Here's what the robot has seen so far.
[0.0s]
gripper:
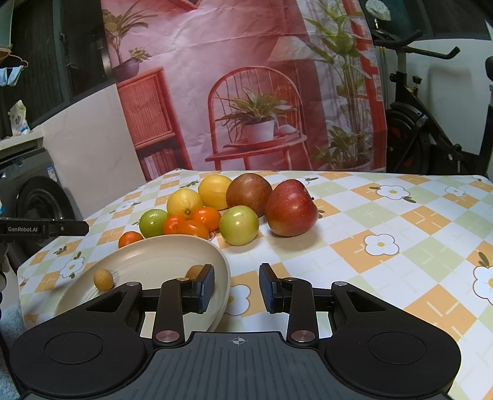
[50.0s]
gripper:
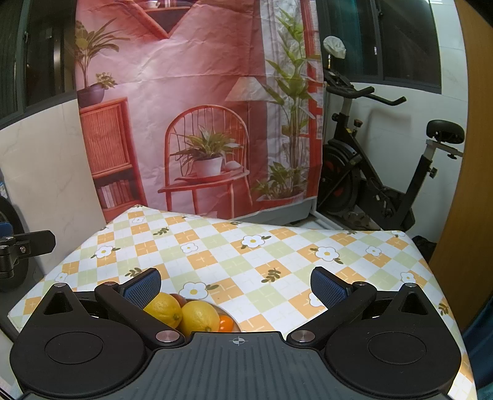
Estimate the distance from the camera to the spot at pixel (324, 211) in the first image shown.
approximately 297 mm
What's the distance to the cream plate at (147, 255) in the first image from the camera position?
approximately 273 mm
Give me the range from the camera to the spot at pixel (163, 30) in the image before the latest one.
approximately 678 mm
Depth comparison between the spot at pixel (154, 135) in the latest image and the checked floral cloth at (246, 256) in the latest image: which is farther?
the spot at pixel (154, 135) in the latest image
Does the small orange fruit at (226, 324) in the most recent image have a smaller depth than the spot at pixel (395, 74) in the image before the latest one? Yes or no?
yes
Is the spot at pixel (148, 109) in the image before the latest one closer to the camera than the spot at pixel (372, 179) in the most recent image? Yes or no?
yes
